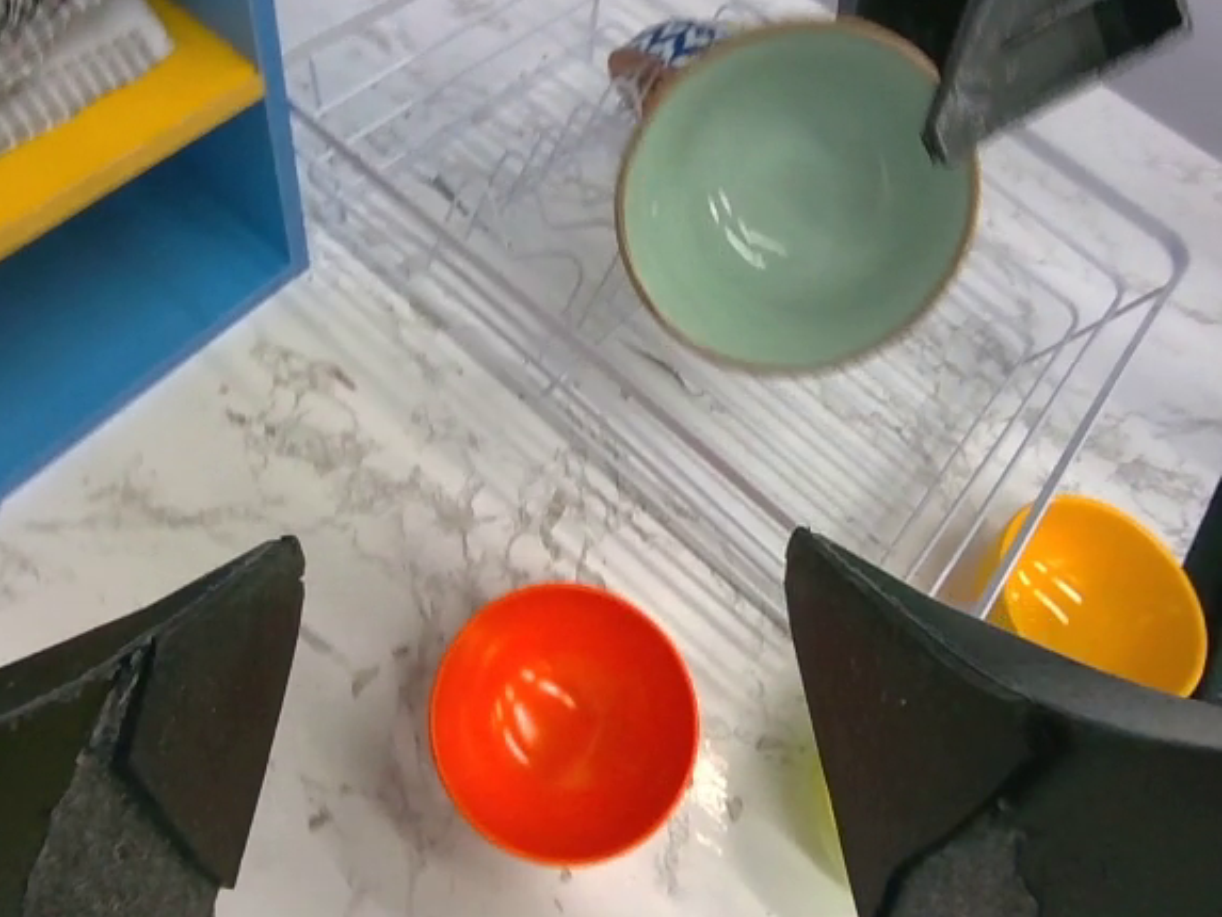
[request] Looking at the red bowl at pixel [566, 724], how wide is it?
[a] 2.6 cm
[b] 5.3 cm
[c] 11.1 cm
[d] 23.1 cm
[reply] [c] 11.1 cm
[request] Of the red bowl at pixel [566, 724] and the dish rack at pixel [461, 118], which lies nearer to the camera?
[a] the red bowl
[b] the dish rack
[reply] [a] the red bowl
